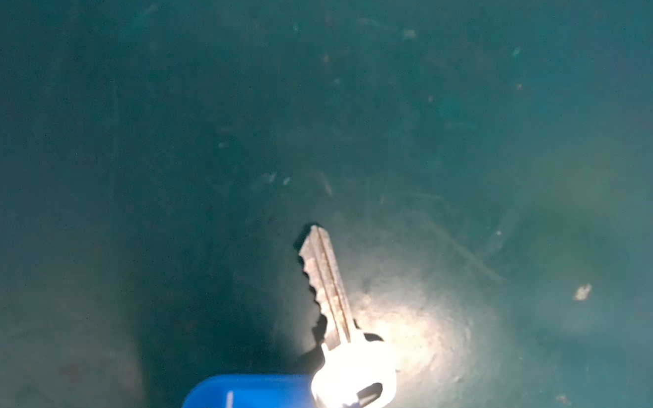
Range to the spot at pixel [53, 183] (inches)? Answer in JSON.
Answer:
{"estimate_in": 2.5}
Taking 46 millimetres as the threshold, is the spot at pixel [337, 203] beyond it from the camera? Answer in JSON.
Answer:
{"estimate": true}
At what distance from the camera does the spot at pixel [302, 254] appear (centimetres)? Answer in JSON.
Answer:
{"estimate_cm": 7.9}
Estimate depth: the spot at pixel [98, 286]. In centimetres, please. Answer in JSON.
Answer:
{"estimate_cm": 6.9}
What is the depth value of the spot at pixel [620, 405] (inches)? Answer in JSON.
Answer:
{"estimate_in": 4.7}
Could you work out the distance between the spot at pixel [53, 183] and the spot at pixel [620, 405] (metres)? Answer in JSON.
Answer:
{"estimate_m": 0.187}
